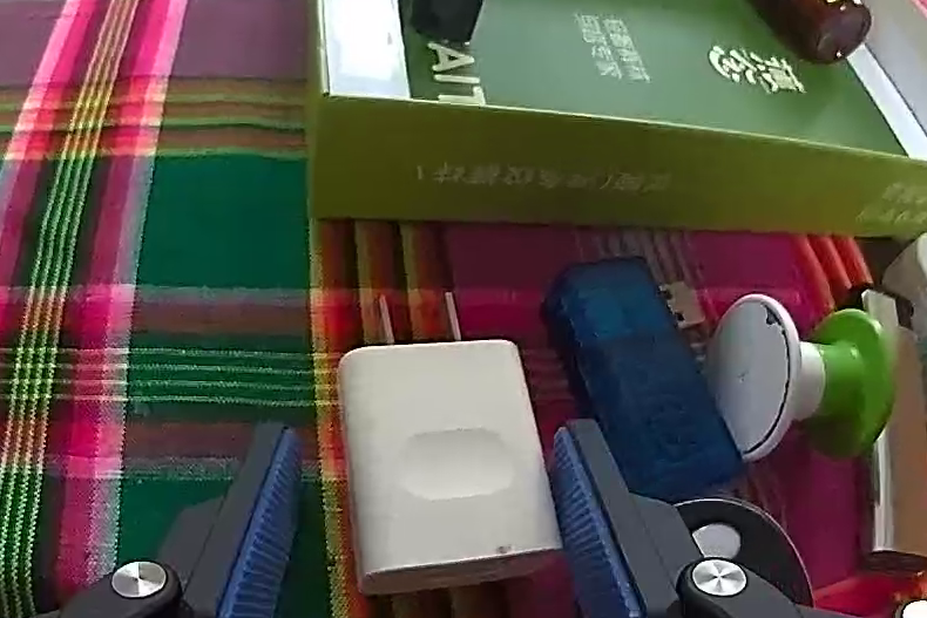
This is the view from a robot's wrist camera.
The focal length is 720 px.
1. Which side of the white charger block seen at (447, 466), left or right in the camera view, faces away from the blue adapter?
[A] left [B] right
A
2. To grab the white charger block seen at (447, 466) from the side while staying clear of the blue adapter, approach from its right or left side, camera's view?
[A] right [B] left
B
